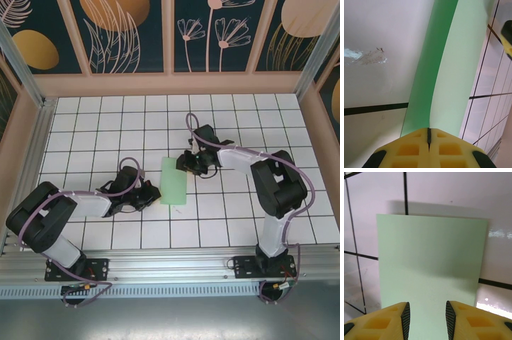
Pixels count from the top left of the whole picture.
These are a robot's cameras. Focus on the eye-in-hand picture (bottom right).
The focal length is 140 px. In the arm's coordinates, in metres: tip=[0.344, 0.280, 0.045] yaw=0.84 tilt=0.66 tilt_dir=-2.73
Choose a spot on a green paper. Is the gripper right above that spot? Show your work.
Green paper: at (428, 266)
Going straight down, the gripper lands at: (450, 290)
Offset right in the image ~ -0.022 m
Offset up in the image ~ 0.018 m
Image right, in the arm's axes = (cos(yaw), sin(yaw)) = (cos(0.84), sin(0.84)) = (0.667, 0.745)
Image up, in the arm's axes = (-sin(yaw), cos(yaw)) = (-0.745, 0.667)
Move = offset right * image right + offset up * image up = -0.022 * (0.667, 0.745) + 0.018 * (-0.745, 0.667) = (-0.028, -0.004) m
Goal = tip + move = (0.344, 0.280) + (-0.028, -0.004) = (0.316, 0.276) m
Distance to move = sqrt((-0.028)**2 + (-0.004)**2) = 0.028 m
Lined up (within 0.02 m)? 0.028 >= 0.02, so no
